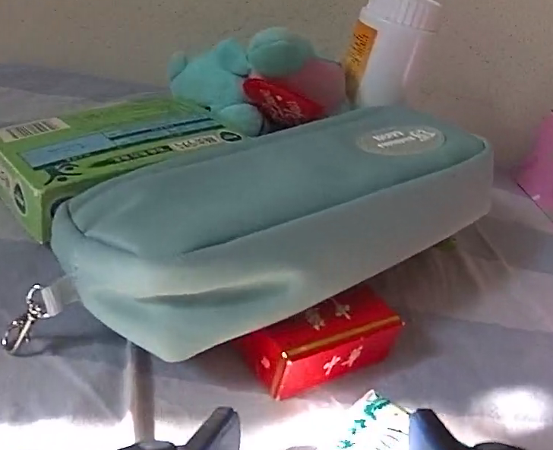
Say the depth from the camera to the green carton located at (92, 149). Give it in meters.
about 0.253 meters
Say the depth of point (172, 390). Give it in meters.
about 0.190 meters
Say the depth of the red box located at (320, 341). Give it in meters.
about 0.194 meters
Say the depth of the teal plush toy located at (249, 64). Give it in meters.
about 0.292 meters
